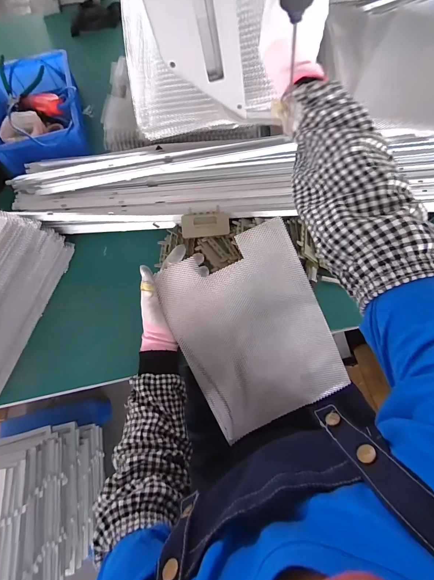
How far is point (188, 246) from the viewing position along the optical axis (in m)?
0.55

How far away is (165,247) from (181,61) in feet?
1.20

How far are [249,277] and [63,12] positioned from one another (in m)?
1.04

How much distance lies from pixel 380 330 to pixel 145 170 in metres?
0.47

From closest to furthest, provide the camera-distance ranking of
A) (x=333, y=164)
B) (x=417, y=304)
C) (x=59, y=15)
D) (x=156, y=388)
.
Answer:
(x=417, y=304) → (x=333, y=164) → (x=156, y=388) → (x=59, y=15)

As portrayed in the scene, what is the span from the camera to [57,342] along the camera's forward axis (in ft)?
1.79

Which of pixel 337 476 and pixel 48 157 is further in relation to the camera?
pixel 48 157

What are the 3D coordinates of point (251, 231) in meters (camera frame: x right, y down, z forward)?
(0.059, -0.101, 0.492)

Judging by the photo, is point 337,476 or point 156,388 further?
point 156,388

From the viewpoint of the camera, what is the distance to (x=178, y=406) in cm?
45.5

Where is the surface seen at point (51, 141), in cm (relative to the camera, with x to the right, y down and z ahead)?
(-34.7, -31.1, 59.2)

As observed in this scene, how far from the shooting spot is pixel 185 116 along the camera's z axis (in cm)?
47.0

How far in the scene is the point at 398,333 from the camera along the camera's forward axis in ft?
0.82

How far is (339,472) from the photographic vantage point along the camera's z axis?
0.850ft

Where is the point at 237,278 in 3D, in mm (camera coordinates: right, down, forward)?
(34, -21, 500)

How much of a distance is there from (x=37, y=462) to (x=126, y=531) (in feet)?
1.19

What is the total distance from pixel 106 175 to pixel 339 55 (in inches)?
18.51

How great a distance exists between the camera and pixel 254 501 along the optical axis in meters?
0.26

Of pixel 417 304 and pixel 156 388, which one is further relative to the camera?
pixel 156 388

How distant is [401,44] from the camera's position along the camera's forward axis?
0.52 m

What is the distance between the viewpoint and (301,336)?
0.52 metres

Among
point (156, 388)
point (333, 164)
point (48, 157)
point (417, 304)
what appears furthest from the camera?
point (48, 157)

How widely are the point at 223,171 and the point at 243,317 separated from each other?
28.3 centimetres
